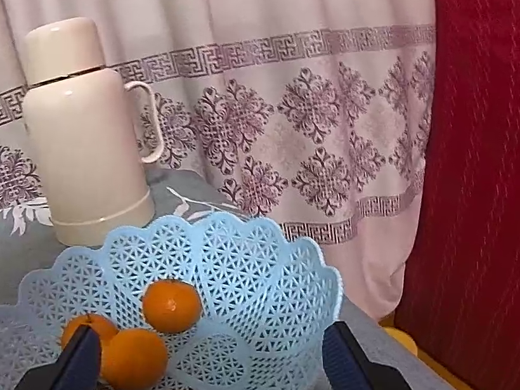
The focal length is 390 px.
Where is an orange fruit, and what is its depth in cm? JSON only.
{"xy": [171, 305], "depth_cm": 25.1}
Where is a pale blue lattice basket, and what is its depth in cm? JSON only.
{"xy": [270, 293], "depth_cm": 25.3}
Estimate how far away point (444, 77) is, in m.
0.830
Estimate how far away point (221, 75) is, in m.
0.605
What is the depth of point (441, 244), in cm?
92.8
